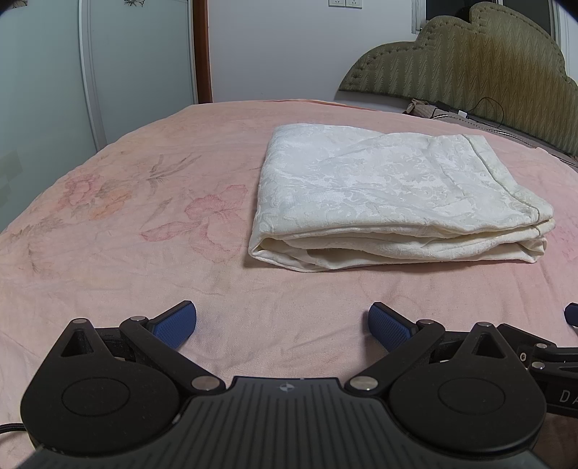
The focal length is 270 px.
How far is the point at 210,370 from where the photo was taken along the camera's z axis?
11.5 centimetres

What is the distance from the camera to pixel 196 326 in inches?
5.28

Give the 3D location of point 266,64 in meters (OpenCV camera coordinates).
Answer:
(-0.105, -0.960, 1.183)

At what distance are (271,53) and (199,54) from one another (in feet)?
1.29

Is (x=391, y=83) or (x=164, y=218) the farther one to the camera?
(x=391, y=83)

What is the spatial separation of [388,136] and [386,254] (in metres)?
0.19

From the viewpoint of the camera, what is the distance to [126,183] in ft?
0.83

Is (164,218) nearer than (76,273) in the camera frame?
No

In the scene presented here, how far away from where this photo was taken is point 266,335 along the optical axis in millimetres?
132

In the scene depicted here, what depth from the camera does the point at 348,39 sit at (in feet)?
3.39

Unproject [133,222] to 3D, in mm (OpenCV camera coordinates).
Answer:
(-129, -20, 201)

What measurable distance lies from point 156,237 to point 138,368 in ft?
0.47

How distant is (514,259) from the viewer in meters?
0.18

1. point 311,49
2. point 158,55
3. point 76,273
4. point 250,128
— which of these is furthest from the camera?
point 311,49

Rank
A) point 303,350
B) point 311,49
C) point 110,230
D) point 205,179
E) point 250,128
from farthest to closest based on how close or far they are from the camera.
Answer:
1. point 311,49
2. point 250,128
3. point 205,179
4. point 110,230
5. point 303,350

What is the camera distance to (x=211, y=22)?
103.6 centimetres

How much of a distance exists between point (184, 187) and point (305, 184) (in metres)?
0.13

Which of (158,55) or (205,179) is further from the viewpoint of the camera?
(158,55)

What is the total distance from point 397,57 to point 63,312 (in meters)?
1.51

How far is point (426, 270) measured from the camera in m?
0.17

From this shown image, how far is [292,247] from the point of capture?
0.16 m

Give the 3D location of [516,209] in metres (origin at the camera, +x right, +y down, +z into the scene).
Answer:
(0.203, -0.033, 0.172)

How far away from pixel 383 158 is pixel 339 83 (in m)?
1.22
